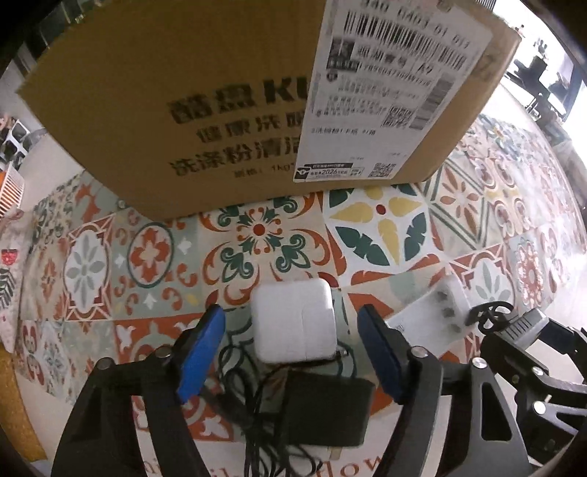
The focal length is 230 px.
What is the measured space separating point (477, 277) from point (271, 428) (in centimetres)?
19.3

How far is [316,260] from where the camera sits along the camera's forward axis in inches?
5.93

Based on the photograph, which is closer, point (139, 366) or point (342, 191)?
point (139, 366)

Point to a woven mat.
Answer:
[15,404]

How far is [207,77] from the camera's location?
5.9cm

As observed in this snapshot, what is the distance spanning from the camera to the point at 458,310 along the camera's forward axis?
119 millimetres

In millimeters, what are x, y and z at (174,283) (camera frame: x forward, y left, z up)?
(148, 85, -24)

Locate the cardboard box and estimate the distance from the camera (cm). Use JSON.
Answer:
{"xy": [220, 95], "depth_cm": 6.9}

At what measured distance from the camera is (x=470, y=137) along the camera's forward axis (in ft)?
0.62

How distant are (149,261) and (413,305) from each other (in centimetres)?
19.4

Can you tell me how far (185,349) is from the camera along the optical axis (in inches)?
2.89

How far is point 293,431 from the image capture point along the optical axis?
0.10 meters

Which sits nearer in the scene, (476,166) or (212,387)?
(212,387)

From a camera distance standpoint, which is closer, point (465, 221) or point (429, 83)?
point (429, 83)

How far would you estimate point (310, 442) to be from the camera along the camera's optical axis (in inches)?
3.62

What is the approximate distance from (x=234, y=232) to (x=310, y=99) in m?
0.10

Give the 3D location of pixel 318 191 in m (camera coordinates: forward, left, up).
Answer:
(0.165, -0.021, 0.043)

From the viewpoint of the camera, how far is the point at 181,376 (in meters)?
0.06

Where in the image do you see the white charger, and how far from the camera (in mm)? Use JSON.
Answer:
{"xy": [294, 323], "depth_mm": 112}

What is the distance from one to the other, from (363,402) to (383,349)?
51 mm
